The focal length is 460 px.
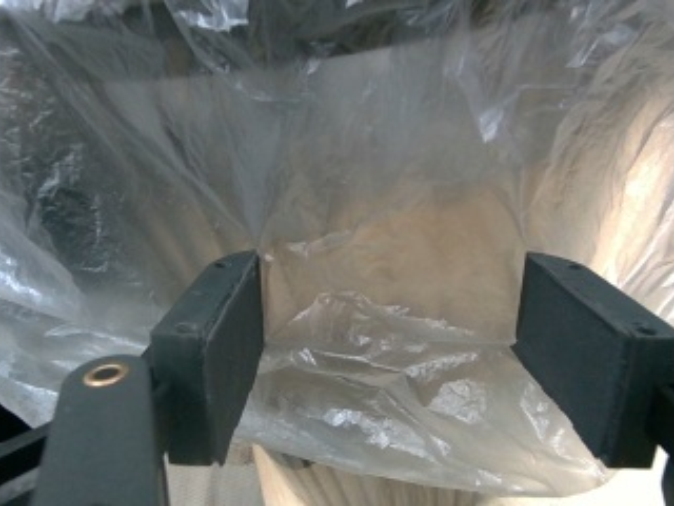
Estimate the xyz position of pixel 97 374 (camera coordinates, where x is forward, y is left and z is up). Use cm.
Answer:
(6.6, 3.4, -1.7)

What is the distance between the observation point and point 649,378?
0.066 meters

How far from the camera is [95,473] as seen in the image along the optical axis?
0.052 meters

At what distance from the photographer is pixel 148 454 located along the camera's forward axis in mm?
54

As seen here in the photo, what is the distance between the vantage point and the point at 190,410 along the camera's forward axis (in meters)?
0.070

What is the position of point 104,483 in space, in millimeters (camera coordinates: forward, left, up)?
(51, 26, -25)

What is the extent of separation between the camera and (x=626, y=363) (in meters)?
0.066

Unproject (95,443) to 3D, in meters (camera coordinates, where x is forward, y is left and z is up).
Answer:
(0.055, 0.029, -0.023)

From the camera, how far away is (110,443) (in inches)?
2.18

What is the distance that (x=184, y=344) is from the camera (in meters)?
0.067

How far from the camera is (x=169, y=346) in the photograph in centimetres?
6.7

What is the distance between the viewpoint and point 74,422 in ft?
0.190
